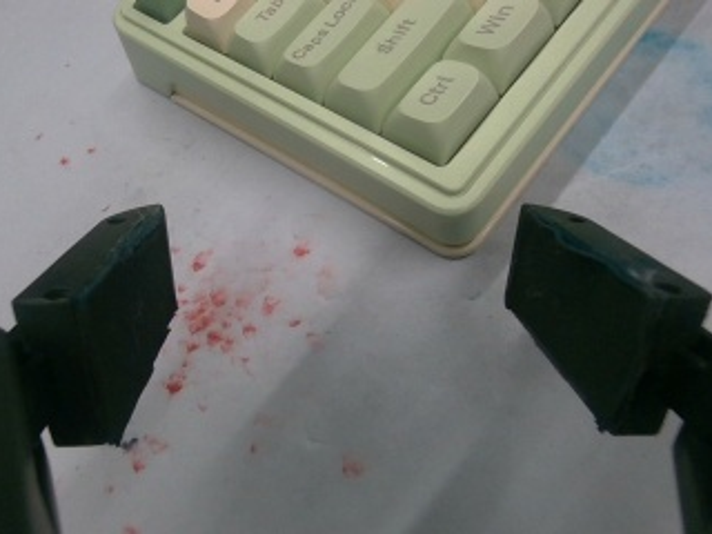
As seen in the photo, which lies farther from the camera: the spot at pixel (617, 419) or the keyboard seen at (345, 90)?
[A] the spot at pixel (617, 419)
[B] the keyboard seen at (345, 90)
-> B
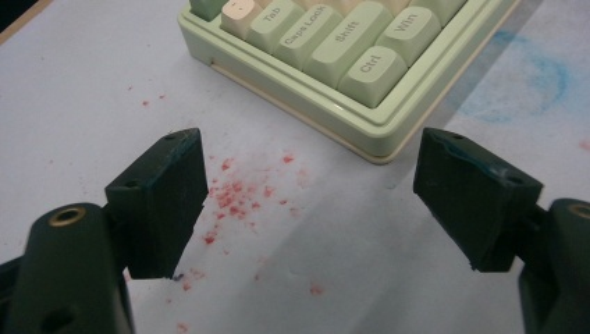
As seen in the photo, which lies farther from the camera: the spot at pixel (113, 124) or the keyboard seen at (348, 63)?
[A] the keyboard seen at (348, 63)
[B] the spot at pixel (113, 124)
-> B
